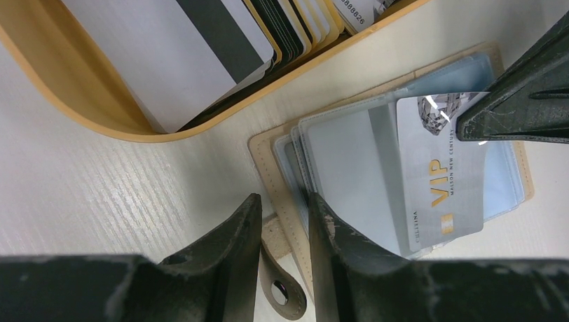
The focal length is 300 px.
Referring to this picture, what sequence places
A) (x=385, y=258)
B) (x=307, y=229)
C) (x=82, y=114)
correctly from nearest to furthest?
1. (x=385, y=258)
2. (x=82, y=114)
3. (x=307, y=229)

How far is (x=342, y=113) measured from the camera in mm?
154

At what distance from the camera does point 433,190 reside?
0.549ft

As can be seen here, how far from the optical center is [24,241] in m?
0.129

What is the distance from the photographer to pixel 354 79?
0.161 m

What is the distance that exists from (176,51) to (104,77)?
0.035m

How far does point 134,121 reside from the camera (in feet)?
0.382

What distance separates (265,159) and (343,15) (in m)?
0.078

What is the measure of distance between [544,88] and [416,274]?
155mm

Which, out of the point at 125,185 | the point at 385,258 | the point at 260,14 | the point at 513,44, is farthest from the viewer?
the point at 513,44

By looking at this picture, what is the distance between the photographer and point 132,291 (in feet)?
0.107

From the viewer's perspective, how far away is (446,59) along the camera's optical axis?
6.87 inches

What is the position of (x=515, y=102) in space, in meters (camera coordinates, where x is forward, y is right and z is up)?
(0.145, 0.113, 0.029)

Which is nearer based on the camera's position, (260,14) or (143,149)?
(260,14)

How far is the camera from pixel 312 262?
118 millimetres

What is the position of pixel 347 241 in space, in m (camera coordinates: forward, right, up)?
(0.086, 0.018, -0.023)

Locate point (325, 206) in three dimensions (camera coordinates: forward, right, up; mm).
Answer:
(120, 16, -18)

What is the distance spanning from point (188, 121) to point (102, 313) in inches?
3.69

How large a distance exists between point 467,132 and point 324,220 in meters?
0.109

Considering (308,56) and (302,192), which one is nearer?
(308,56)

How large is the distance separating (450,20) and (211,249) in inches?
7.15

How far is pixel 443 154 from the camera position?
6.55 inches

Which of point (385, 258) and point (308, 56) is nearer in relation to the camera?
point (385, 258)
